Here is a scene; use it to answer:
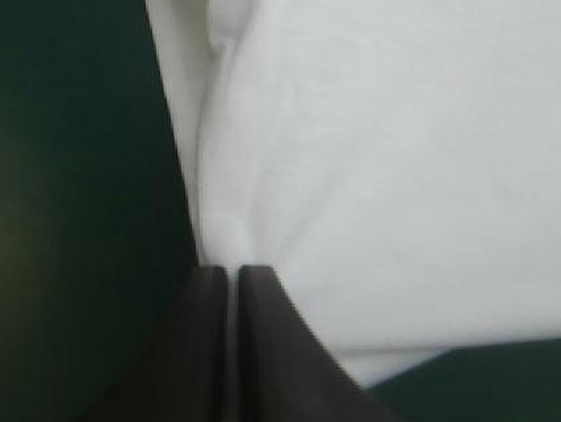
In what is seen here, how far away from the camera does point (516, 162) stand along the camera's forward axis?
18.9 centimetres

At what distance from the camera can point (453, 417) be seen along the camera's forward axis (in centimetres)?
20.6

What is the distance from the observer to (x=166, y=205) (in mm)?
189

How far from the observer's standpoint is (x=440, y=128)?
0.600 ft

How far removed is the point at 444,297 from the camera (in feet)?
0.602

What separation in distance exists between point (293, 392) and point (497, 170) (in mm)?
128

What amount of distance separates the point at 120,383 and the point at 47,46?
0.129 m

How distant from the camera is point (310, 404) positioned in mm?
77

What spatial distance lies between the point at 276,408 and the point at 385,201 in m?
0.107

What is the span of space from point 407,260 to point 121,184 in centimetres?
8.3

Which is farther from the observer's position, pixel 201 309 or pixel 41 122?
pixel 41 122

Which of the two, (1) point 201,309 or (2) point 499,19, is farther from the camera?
(2) point 499,19

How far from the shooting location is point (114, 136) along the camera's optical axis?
0.185 meters

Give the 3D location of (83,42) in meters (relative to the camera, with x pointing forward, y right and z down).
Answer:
(0.180, -0.057, -0.048)

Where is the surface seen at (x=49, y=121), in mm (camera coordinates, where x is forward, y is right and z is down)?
(183, -67, -26)

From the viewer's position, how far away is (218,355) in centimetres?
9.9
